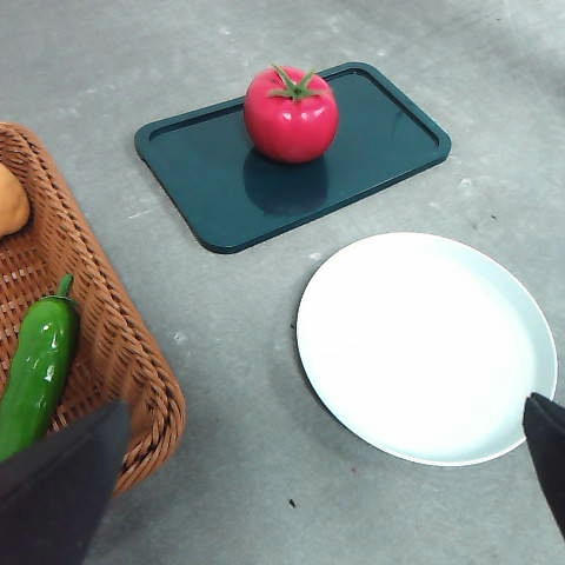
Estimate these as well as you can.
need width of the tomato located at (290, 115)
Options: 0.08 meters | 0.13 meters | 0.22 meters | 0.37 meters
Answer: 0.08 meters
Which is the more faraway one, the plate located at (332, 341) or the tray located at (392, 140)?
Options: the tray | the plate
Answer: the tray
Give me the depth of the green pepper located at (31, 372).
Options: 0.31 meters | 0.79 meters | 0.19 meters | 0.49 meters
Answer: 0.31 meters
